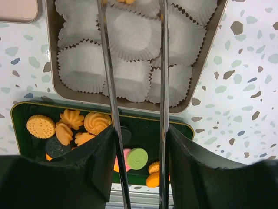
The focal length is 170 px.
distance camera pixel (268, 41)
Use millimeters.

From the lens, pixel (268, 41) is about 255 millimeters away.

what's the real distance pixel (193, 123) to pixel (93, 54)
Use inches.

distance from pixel (193, 123) to pixel (93, 54) is roughly 8.5 inches

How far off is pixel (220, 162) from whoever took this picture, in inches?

The camera is separated from pixel (220, 162) by 2.6 inches.

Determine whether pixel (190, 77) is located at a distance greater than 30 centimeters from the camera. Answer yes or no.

no

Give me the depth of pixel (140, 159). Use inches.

Relative to the camera, pixel (140, 159) sits at a depth of 13.5 inches.

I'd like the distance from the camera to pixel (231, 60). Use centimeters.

The camera is separated from pixel (231, 60) by 26.8 centimeters.

